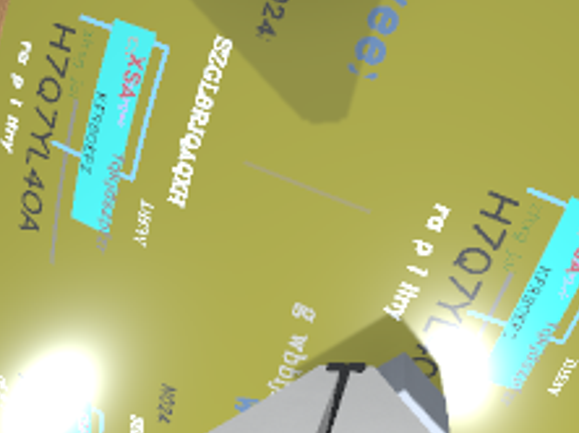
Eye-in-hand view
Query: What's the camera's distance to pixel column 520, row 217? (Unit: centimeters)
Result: 19.7 cm
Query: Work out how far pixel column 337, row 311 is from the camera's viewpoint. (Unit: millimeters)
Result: 229 mm
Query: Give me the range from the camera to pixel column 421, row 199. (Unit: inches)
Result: 8.0 in
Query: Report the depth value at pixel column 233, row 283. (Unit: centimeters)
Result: 23.6 cm
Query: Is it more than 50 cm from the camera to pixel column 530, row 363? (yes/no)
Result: no
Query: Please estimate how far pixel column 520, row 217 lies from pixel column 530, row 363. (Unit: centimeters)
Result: 7.6 cm
